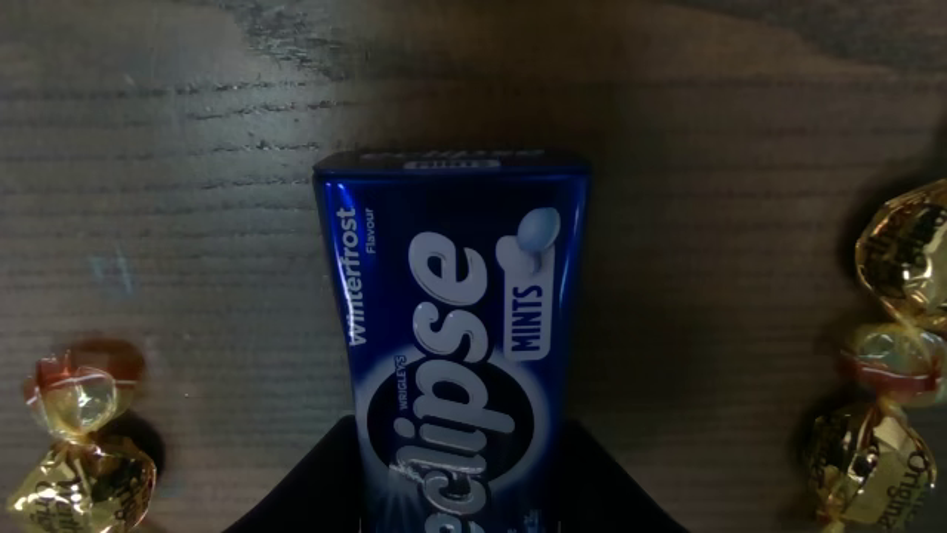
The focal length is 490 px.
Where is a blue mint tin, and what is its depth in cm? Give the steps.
Pixel: (460, 296)
Endpoints: (346, 341), (568, 341)
Apparent size = 568 - 346 = 222 px
True size ≈ 3.3 cm
Distance from the camera = focal length × true size / apparent size = 490 × 3.3 / 222 = 7.3 cm
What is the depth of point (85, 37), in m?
0.080
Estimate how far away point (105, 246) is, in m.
0.092
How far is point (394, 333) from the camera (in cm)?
7.0
